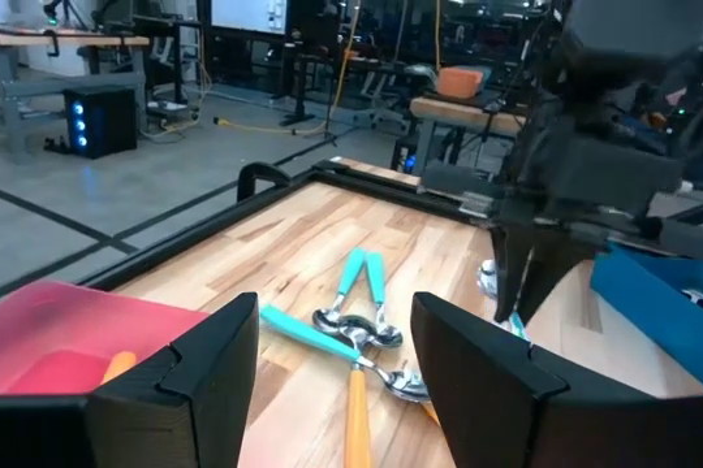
The lateral correction needed for the turquoise handle @ <284, 323> is to the left.
From the viewpoint of this photo, the turquoise handle @ <284, 323> is 42.5 cm away.
In the gripper's frame, the turquoise handle @ <284, 323> sits relative to its pointing line, up or down, at 17.0 cm down.
